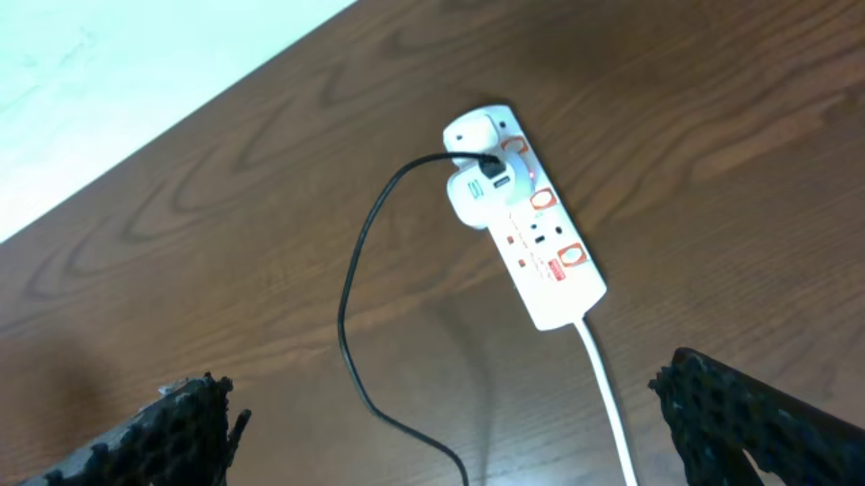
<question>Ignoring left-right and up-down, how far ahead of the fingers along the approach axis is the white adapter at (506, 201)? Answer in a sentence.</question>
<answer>In the gripper's forward direction, the gap from the tips to the white adapter at (506, 201) measures 266 millimeters.</answer>
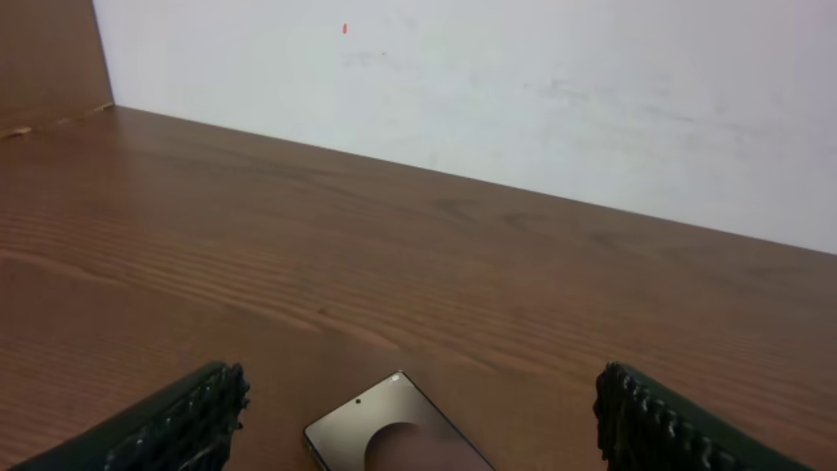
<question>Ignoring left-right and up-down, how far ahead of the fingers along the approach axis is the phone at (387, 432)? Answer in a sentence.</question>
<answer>In the gripper's forward direction, the gap from the tips to the phone at (387, 432) measures 103 millimeters.</answer>
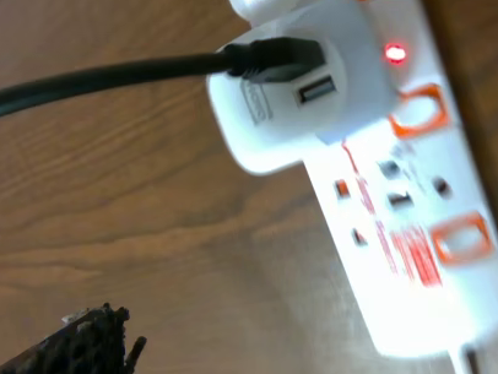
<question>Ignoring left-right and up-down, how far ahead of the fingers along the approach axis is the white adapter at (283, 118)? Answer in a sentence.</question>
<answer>In the gripper's forward direction, the gap from the tips to the white adapter at (283, 118) measures 63 millimeters.</answer>
